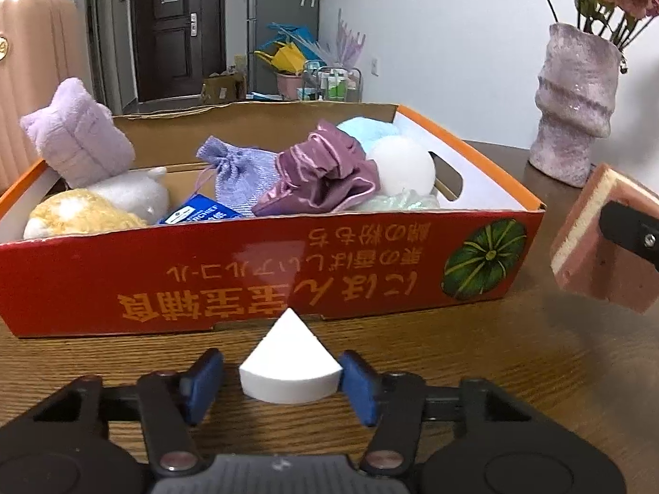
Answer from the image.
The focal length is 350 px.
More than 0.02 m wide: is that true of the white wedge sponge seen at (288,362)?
Yes
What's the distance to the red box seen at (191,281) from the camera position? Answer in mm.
158 mm
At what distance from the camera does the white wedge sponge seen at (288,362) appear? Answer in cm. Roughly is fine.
14 cm
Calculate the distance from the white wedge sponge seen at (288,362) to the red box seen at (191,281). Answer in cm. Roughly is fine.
6 cm
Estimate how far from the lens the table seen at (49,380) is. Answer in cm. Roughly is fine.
15 cm
